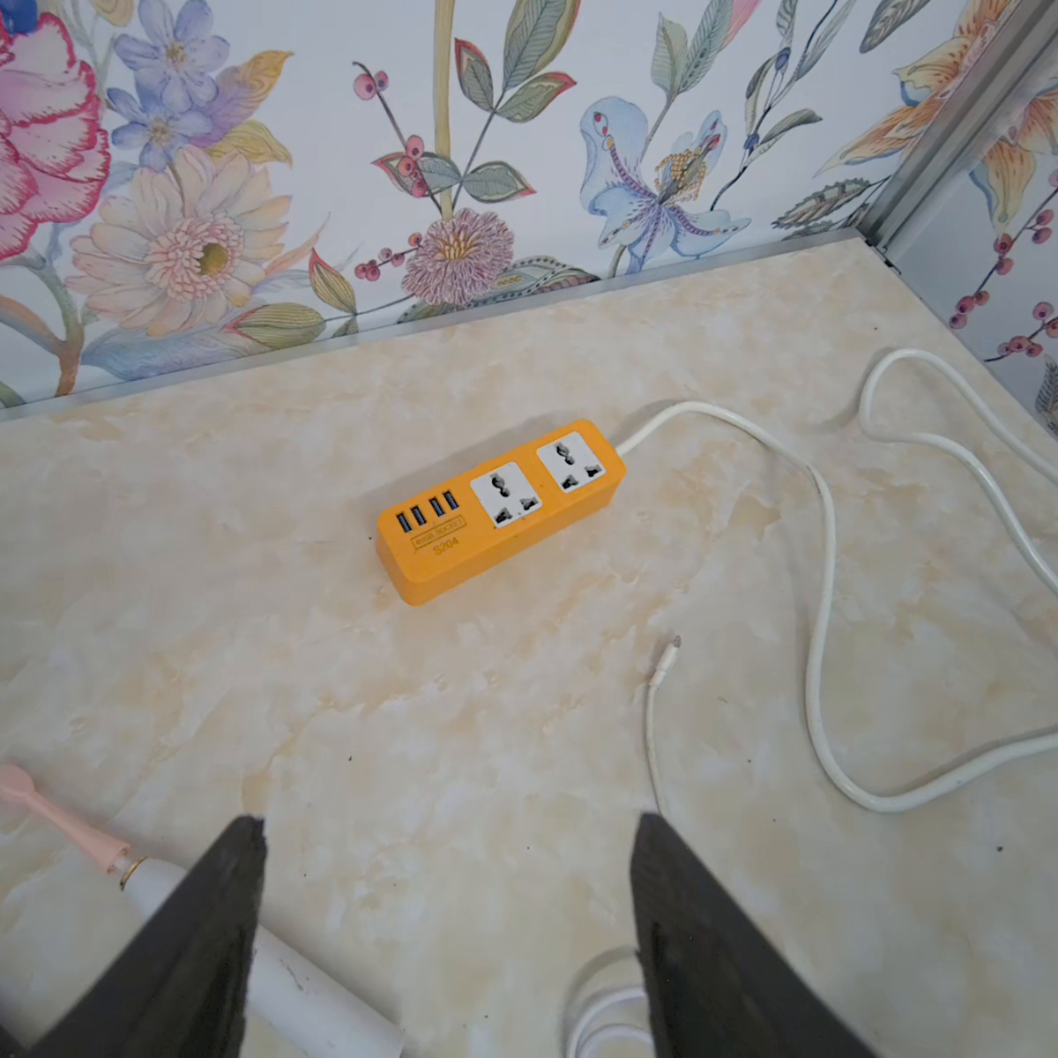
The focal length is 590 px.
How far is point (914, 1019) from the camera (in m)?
0.28
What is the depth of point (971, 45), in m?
0.49
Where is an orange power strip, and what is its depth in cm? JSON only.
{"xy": [462, 526], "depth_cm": 34.5}
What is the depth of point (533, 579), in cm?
36.8
